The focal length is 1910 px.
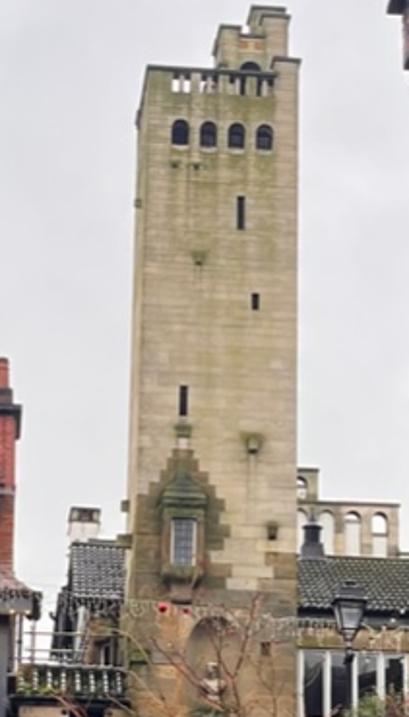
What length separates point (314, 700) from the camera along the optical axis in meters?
49.0

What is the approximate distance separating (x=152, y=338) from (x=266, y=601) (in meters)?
7.51

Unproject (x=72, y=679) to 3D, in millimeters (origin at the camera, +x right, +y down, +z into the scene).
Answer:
(-3106, 7557, 44902)

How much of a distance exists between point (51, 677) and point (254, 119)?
55.9 ft

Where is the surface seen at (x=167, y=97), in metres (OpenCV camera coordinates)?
(-1.02, -7.23, 53.32)

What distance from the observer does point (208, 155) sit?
171 ft

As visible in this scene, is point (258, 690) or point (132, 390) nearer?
point (258, 690)

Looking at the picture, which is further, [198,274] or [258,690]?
[198,274]

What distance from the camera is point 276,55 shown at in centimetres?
5498

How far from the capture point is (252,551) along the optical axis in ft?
157

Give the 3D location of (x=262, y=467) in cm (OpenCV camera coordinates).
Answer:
(148, 279, 4863)

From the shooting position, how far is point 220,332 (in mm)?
49788

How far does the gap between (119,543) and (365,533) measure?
29399mm

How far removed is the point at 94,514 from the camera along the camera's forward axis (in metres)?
73.9

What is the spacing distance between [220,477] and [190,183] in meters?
8.42

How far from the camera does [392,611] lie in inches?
1967

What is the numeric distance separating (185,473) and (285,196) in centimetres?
822

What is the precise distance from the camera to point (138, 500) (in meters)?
48.4

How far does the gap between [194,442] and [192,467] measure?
659 mm

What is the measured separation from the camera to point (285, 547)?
157 ft
